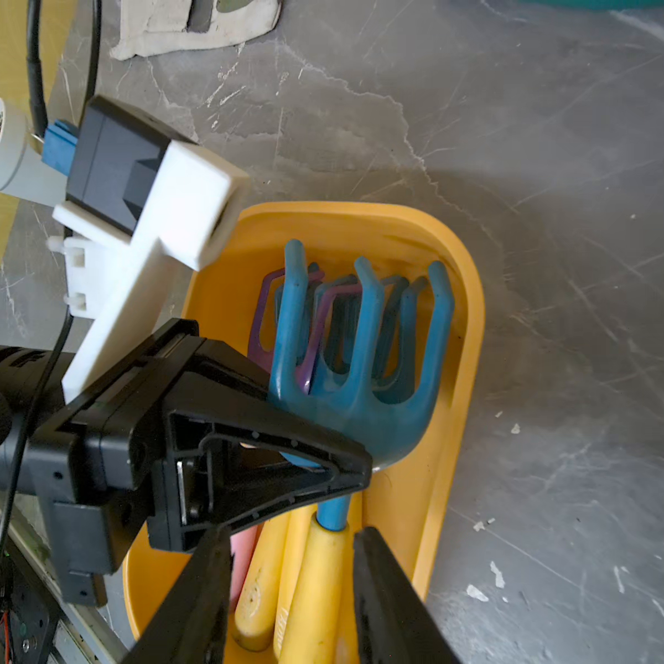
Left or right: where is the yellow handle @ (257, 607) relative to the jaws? Left
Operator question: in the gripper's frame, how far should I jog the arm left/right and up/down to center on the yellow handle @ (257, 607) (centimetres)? Left by 1.5 centimetres and down by 13.6 centimetres
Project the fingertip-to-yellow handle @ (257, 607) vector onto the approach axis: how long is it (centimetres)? 6.2 centimetres
